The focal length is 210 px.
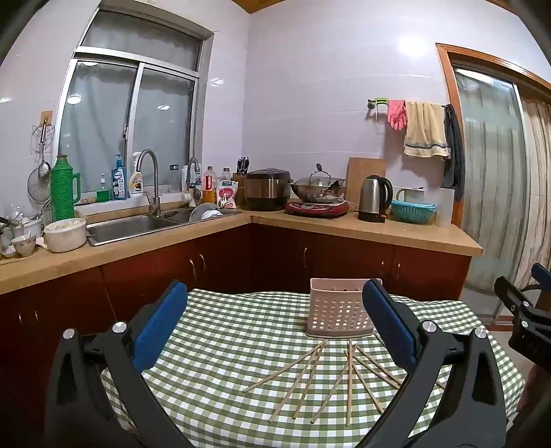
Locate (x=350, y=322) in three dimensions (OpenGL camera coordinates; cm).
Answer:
(18.6, -24.7, -46.4)

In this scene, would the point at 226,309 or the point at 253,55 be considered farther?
the point at 253,55

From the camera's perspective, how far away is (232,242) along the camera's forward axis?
3.379 feet

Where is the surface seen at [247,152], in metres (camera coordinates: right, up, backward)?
(-0.248, 0.612, -1.780)

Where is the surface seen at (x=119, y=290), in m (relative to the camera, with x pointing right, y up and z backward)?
(-0.527, -0.227, -0.548)

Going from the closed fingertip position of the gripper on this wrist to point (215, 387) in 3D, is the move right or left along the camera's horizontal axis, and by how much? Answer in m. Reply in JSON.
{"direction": "left", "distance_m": 0.119}

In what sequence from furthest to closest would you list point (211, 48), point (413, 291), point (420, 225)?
1. point (211, 48)
2. point (420, 225)
3. point (413, 291)

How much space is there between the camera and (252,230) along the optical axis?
3.760 ft

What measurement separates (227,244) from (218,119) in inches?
43.38

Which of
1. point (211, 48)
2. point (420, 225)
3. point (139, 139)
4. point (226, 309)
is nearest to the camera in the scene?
point (226, 309)

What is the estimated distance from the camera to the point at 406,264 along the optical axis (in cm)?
75.0

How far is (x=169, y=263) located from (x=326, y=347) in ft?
2.01

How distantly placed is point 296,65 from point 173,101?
3.394ft

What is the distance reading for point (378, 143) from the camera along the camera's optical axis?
121.3 cm

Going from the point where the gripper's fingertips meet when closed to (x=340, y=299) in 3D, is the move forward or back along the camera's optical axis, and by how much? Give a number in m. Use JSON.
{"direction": "forward", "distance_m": 0.322}

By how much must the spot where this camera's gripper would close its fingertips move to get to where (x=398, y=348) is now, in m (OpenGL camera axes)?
(0.055, -0.021, 0.061)

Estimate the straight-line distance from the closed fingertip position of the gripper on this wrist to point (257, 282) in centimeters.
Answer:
111.6

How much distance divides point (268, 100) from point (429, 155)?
131.6 cm

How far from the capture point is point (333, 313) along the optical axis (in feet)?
1.52

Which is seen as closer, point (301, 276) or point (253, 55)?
point (301, 276)

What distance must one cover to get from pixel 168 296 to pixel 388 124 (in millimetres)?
1484

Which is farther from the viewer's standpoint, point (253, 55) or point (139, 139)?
point (253, 55)

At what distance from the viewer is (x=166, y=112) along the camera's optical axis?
132.0 cm

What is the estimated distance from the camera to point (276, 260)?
43.21 inches

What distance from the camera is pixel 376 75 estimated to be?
109.4cm

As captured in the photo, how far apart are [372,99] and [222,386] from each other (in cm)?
156.3

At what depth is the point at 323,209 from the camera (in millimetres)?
1042
